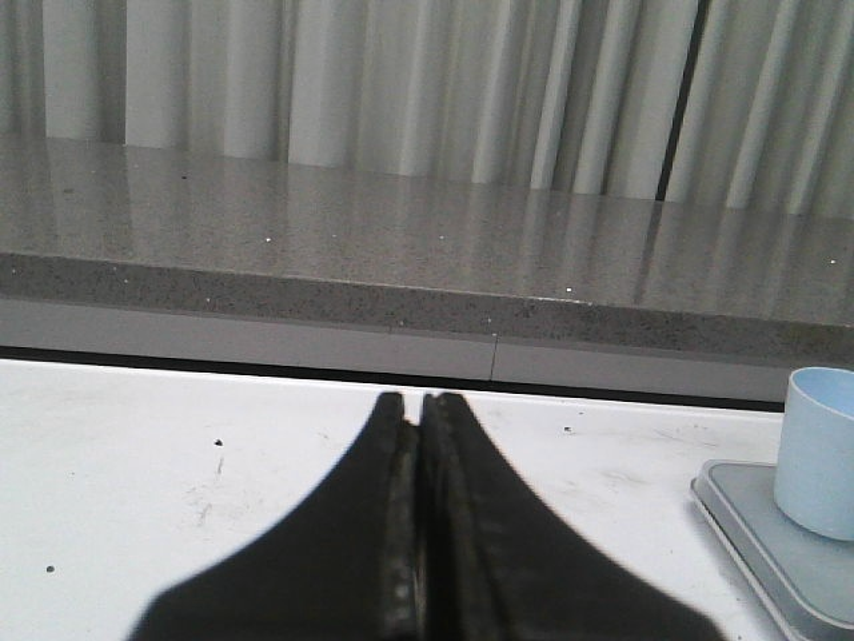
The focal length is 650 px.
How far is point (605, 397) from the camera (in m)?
0.63
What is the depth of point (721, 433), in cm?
58.0
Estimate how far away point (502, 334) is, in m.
0.59
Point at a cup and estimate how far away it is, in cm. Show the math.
Location: (814, 481)
Edge pixels: (813, 367), (813, 530)
Apparent size = 530 - 367 = 163 px
True size ≈ 9.8 cm
Distance from the camera = focal length * true size / apparent size = 650 * 9.8 / 163 = 39.1 cm
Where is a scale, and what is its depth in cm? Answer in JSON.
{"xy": [798, 570], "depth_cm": 36.2}
